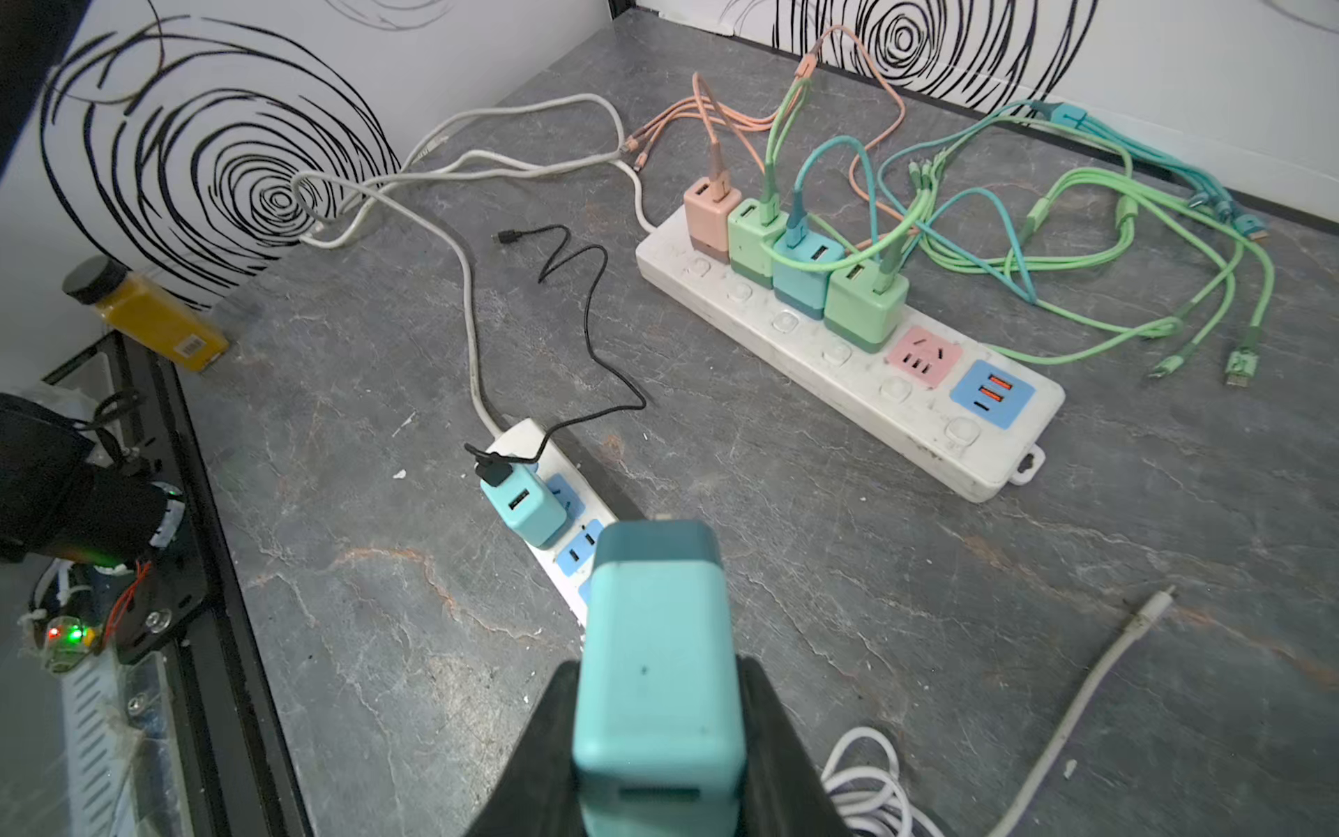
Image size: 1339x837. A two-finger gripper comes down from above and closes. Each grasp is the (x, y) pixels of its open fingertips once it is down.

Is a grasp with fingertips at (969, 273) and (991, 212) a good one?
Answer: Yes

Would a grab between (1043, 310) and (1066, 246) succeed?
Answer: No

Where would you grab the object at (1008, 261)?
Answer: [[979, 209], [985, 279]]

